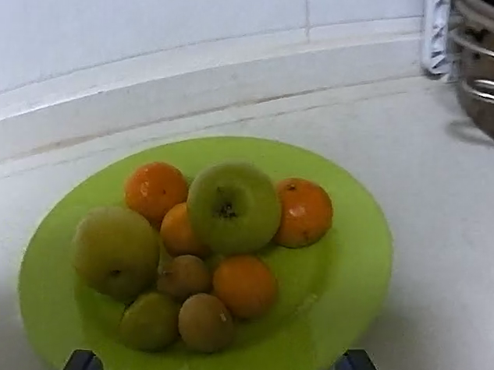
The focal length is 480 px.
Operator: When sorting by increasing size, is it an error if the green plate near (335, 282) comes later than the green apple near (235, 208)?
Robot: no
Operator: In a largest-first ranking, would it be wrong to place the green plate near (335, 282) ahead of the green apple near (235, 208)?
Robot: no
